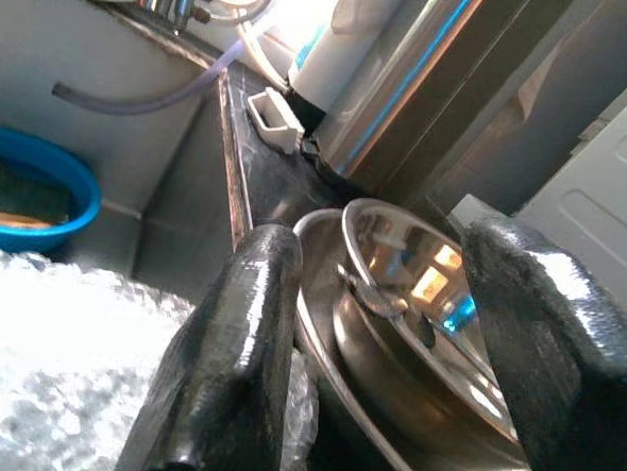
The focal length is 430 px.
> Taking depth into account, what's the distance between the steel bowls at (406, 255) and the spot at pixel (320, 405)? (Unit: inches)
roughly 4.8 in
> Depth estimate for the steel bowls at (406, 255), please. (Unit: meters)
roughly 0.231 m
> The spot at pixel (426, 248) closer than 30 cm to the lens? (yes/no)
yes
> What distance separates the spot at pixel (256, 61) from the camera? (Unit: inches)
roughly 17.6 in
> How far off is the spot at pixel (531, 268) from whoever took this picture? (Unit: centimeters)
roughly 7.1 cm
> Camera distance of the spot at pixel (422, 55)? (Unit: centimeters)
roughly 32.7 cm
